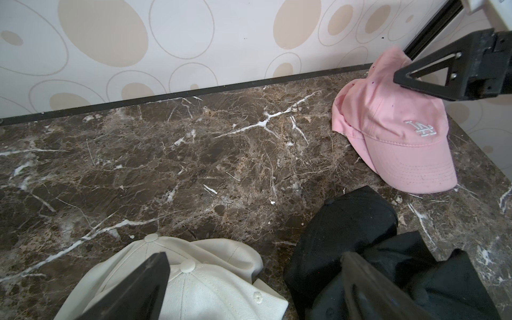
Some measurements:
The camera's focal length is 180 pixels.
how do i move the hand so it points straight at the white caps at <204, 277>, left/right and up/down left by 4.7cm, then down by 8.2cm
Would a 9cm advance of the TCP along its approach vector fall short of the white caps at <204, 277>? Yes or no? no
State whether the black caps at <346, 235> appears left or right of the gripper. right
Tell me the distance from the viewpoint to the black caps at <346, 235>. approx. 21.5cm
